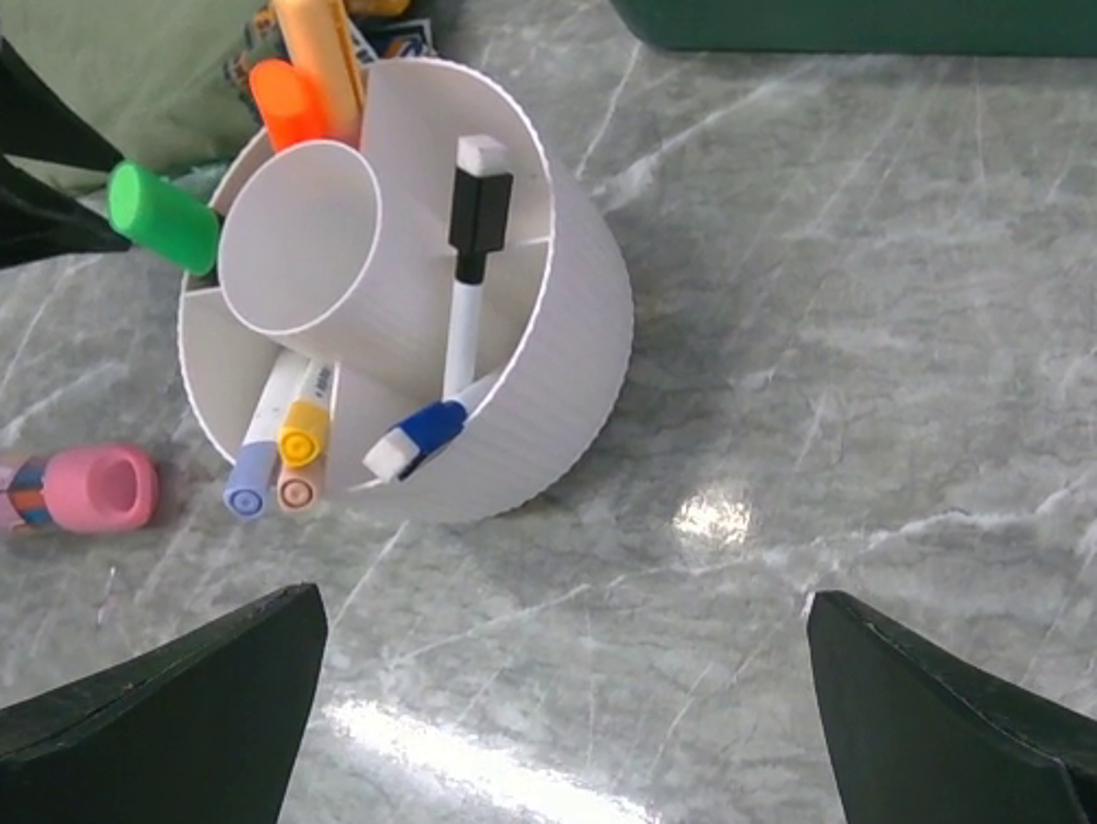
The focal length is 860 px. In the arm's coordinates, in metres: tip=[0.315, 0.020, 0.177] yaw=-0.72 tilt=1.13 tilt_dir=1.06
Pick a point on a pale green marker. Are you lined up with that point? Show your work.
Pale green marker: pixel (154, 213)
Where the gripper would land, going straight down: (770, 648)
Gap right in the picture: about -0.159 m
Gap up in the picture: about 0.131 m
Picture right, in the arm's axes = (cos(yaw), sin(yaw)) = (cos(-0.72), sin(-0.72)) = (0.752, -0.659)
Picture up, in the arm's axes = (-sin(yaw), cos(yaw)) = (0.659, 0.752)
Move = gap right * picture right + gap up * picture up = -0.159 * (0.752, -0.659) + 0.131 * (0.659, 0.752) = (-0.033, 0.203) m
Target = tip + move = (0.315, 0.020) + (-0.033, 0.203) = (0.282, 0.223) m
Length of the move = sqrt((-0.033)^2 + 0.203^2) = 0.206 m
Lined up (within 0.02 m)? 0.206 >= 0.02, so no
